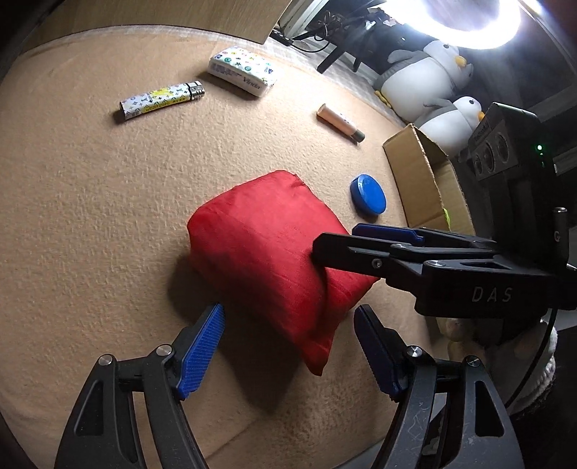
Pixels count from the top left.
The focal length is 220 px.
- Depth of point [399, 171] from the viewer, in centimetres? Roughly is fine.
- About 31 cm.
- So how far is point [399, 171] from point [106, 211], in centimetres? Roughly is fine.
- About 37 cm.
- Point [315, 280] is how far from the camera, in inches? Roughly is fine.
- About 5 in.
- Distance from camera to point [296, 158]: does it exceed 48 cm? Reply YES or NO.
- NO.
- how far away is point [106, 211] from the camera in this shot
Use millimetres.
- About 116 mm.
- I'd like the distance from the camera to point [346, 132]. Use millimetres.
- About 277 mm.
